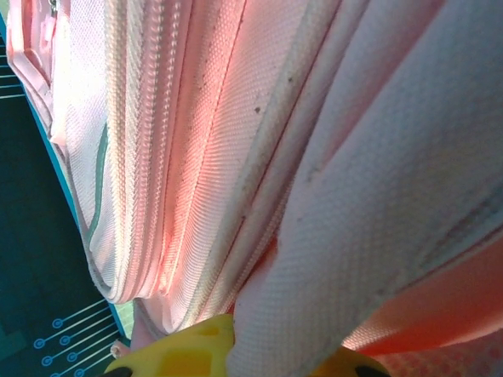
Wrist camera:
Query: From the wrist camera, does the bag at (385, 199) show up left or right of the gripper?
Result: right
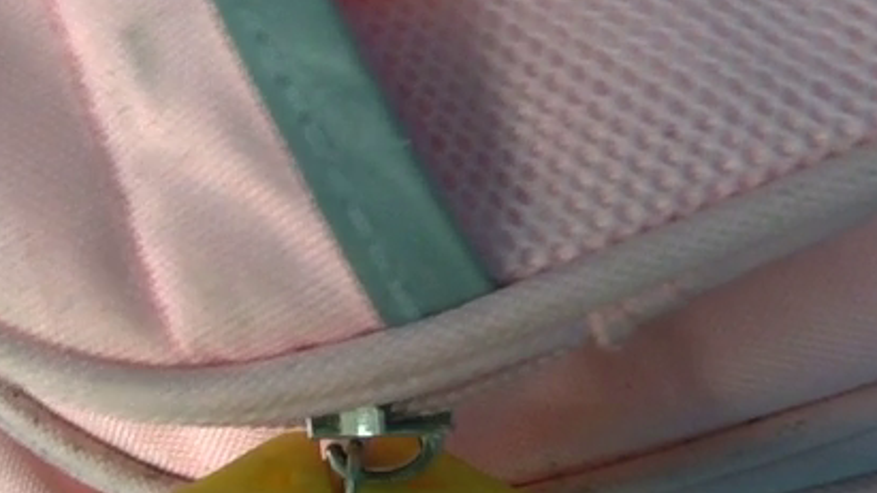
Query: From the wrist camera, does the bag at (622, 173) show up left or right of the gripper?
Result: right
